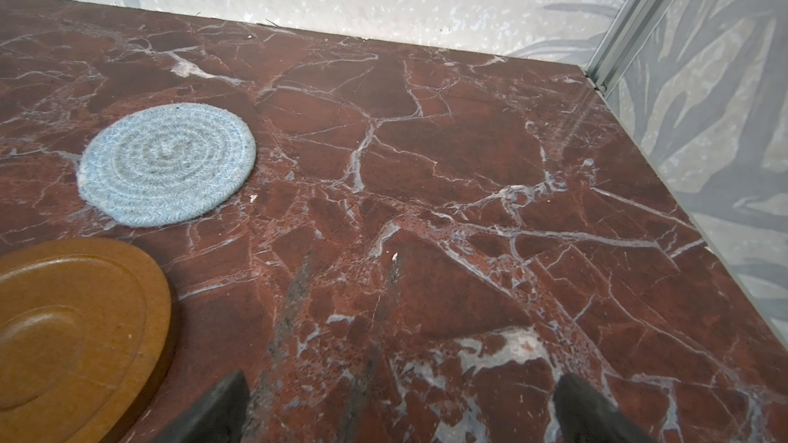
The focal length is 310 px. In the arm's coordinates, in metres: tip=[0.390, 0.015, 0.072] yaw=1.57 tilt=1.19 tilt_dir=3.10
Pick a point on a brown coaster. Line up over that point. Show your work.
Brown coaster: pixel (69, 305)
Going straight down, the gripper lands at: (377, 424)
Offset right in the picture ≈ -0.150 m
Offset up in the picture ≈ 0.042 m
Picture right, in the arm's axes = (cos(yaw), sin(yaw)) = (cos(1.57), sin(1.57)) = (0.001, 1.000)
Picture up, in the arm's axes = (-sin(yaw), cos(yaw)) = (-1.000, 0.001)
Move = offset right × picture right + offset up × picture up = -0.150 × (0.001, 1.000) + 0.042 × (-1.000, 0.001) = (-0.042, -0.150) m
New position = tip + move = (0.390, 0.015) + (-0.042, -0.150) = (0.348, -0.135) m
Distance to move = √((-0.042)² + (-0.150)²) = 0.156 m
Lined up already (within 0.02 m)? 0.156 ≥ 0.02, so no
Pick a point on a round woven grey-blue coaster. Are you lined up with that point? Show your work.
Round woven grey-blue coaster: pixel (170, 160)
Going straight down, the gripper lands at: (377, 424)
Offset right in the picture ≈ -0.147 m
Offset up in the picture ≈ 0.140 m
Picture right, in the arm's axes = (cos(yaw), sin(yaw)) = (cos(1.57), sin(1.57)) = (0.001, 1.000)
Picture up, in the arm's axes = (-sin(yaw), cos(yaw)) = (-1.000, 0.001)
Move = offset right × picture right + offset up × picture up = -0.147 × (0.001, 1.000) + 0.140 × (-1.000, 0.001) = (-0.140, -0.147) m
New position = tip + move = (0.390, 0.015) + (-0.140, -0.147) = (0.250, -0.132) m
Distance to move = √((-0.140)² + (-0.147)²) = 0.203 m
Lined up (within 0.02 m)? 0.203 ≥ 0.02, so no
